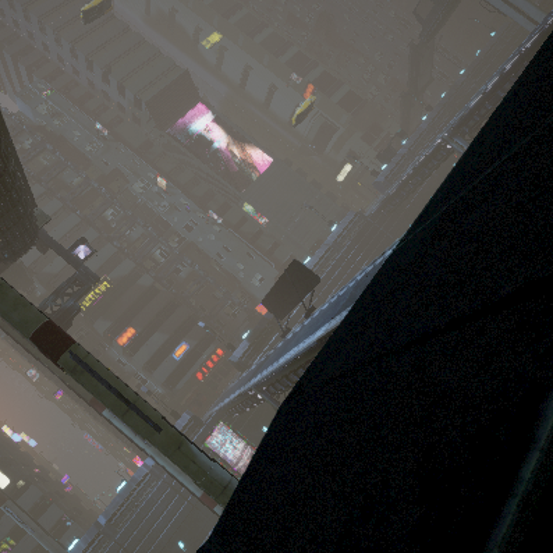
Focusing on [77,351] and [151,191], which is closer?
[77,351]

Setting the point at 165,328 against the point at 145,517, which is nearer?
the point at 145,517

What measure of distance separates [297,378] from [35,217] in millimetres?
19096

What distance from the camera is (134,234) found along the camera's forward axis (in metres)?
58.4

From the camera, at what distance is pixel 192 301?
56.5m

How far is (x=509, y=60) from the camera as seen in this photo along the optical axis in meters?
38.0

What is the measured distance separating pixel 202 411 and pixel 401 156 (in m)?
40.6

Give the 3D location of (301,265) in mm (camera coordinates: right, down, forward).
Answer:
(1282, -565, 26268)

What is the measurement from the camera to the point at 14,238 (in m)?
24.1

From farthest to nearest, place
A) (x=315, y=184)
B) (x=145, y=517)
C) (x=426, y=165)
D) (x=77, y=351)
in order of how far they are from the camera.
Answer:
(x=315, y=184), (x=426, y=165), (x=145, y=517), (x=77, y=351)

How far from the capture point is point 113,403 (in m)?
12.3

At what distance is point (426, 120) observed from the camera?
6475 cm

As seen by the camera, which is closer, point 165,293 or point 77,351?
point 77,351

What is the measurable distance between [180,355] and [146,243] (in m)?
15.7

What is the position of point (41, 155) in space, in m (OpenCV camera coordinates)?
(-32.47, -16.55, 59.12)

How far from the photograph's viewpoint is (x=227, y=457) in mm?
38932

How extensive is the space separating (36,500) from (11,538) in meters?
4.40

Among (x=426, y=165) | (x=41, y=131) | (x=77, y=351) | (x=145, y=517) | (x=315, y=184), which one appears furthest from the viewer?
(x=315, y=184)

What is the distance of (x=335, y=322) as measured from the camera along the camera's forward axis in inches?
658

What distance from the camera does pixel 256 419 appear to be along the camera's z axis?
41092 millimetres

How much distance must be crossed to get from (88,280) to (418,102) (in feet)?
205

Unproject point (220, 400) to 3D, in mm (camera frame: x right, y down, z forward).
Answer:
(-5628, 12219, 42527)

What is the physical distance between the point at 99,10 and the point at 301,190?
33496mm
